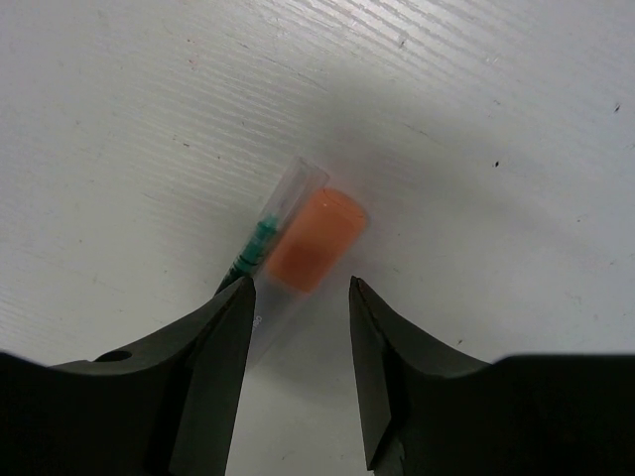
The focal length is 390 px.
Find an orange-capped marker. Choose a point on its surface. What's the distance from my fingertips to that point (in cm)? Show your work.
Where the fingertips would meet: at (301, 287), depth ~ 14.9 cm
Orange-capped marker: at (327, 225), depth ~ 15.7 cm
Forward = object depth - fingertip depth = 15.7 - 14.9 = 0.8 cm
Right of the fingertips ~ 1.0 cm
Down from the fingertips ~ -2.4 cm
Distance = sqrt(forward**2 + right**2 + down**2) = sqrt(0.8**2 + 1.0**2 + (-2.4)**2) = 2.7 cm
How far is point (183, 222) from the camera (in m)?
0.170
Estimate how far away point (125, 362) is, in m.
0.069
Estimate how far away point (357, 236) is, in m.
0.165
